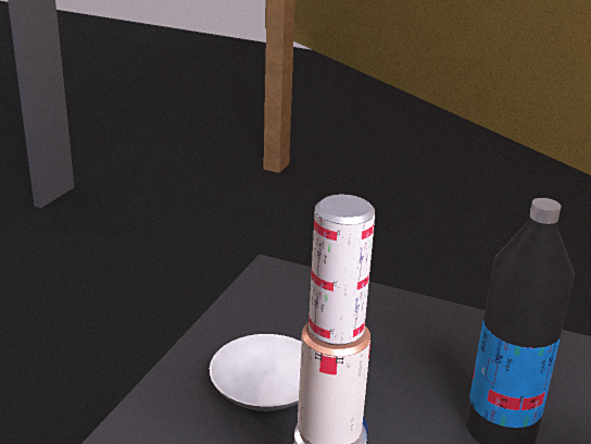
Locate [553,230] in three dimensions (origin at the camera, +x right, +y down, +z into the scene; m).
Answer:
(0.275, 0.009, 0.837)

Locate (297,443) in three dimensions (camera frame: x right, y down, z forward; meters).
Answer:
(0.002, 0.223, 0.802)

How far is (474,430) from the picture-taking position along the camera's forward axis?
96.1cm

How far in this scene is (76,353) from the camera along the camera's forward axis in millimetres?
2449

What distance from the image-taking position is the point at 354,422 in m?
0.779

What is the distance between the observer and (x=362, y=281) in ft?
2.323

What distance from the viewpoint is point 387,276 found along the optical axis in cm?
290.2

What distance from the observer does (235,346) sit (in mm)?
1065

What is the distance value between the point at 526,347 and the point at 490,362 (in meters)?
0.052

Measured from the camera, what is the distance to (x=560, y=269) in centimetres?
84.0

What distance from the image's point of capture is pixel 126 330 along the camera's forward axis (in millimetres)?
2560

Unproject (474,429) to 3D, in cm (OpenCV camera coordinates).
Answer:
(21.7, 25.1, 96.0)

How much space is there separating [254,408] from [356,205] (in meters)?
0.373

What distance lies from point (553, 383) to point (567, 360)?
0.061m

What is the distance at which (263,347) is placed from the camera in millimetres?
1078
